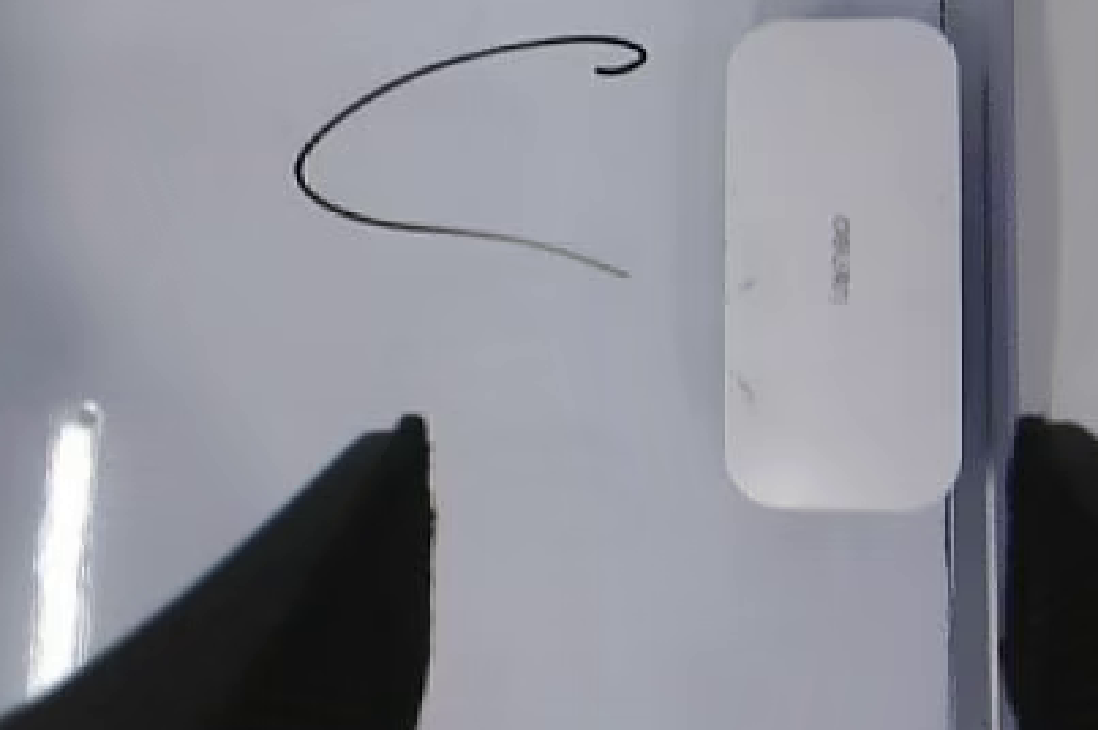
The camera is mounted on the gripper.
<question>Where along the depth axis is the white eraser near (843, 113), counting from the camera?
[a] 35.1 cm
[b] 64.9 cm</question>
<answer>a</answer>
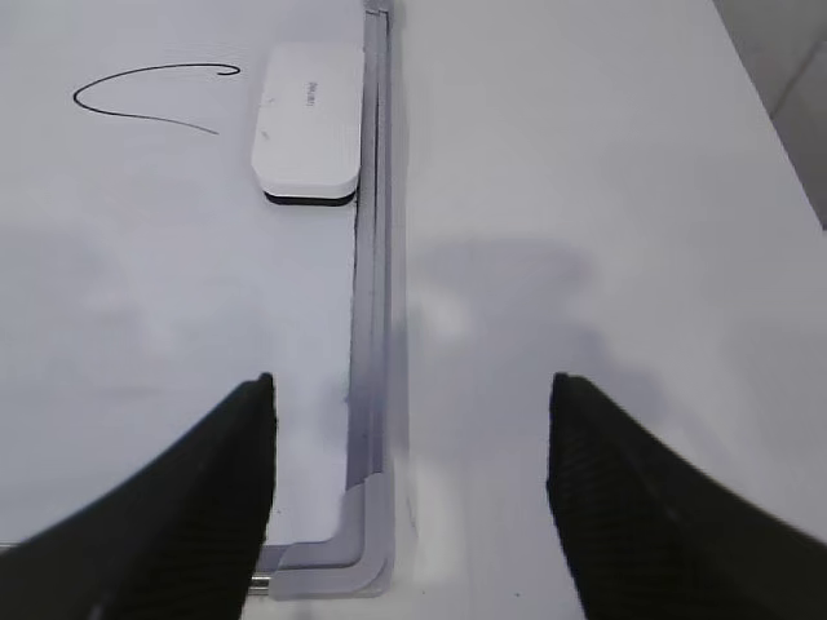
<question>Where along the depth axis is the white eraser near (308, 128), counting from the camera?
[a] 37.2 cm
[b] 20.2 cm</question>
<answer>a</answer>
